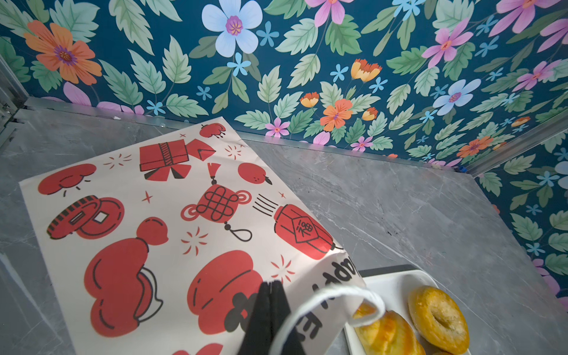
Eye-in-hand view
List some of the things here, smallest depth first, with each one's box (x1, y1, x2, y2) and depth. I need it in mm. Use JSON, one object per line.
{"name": "golden bread roll", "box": [354, 303, 425, 355], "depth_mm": 267}
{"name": "bagel", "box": [408, 286, 469, 355], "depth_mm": 325}
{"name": "white tray", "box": [344, 265, 440, 355], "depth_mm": 356}

